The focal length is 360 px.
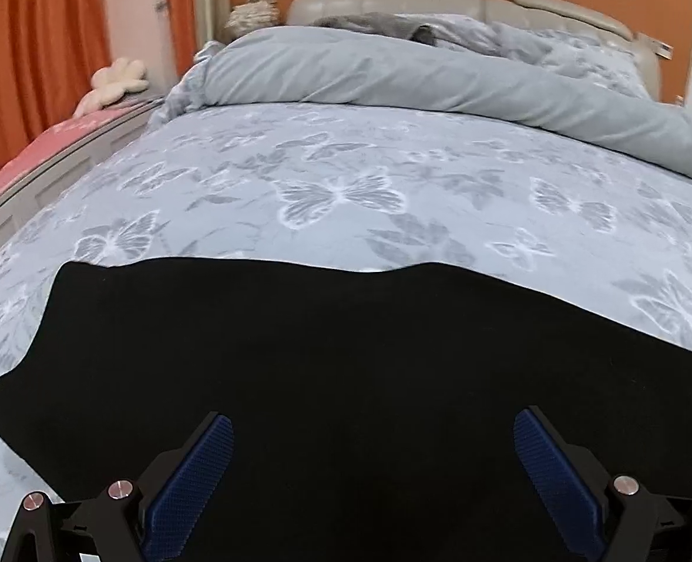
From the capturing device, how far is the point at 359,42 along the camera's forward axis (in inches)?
32.22

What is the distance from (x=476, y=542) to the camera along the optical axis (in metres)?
0.123

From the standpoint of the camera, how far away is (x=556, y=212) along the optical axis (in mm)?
371

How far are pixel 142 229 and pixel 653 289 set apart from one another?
1.830 feet

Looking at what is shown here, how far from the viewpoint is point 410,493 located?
146 mm

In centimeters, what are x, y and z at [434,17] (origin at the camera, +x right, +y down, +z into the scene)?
(29.6, -96.7, 103.3)

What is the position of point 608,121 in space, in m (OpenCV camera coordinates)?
(0.574, -0.375, 0.594)

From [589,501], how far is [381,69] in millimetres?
893

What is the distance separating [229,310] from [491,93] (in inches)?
29.18

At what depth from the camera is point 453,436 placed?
167 millimetres

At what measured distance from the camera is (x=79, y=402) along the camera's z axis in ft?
0.606

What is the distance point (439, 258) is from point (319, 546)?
242mm

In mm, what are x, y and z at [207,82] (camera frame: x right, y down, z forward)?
(-391, -557, 848)

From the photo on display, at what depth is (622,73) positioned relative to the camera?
88.4 centimetres

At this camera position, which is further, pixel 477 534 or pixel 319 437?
pixel 319 437

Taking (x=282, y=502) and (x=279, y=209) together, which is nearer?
(x=282, y=502)

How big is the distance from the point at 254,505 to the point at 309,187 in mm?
355

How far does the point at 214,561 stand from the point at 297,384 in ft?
0.354

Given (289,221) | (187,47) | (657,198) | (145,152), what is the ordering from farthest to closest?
(187,47) → (145,152) → (657,198) → (289,221)

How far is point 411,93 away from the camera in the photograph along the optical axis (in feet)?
2.431

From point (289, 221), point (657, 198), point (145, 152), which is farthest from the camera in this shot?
point (145, 152)

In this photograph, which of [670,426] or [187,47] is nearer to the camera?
[670,426]

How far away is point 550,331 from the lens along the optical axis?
0.671 feet
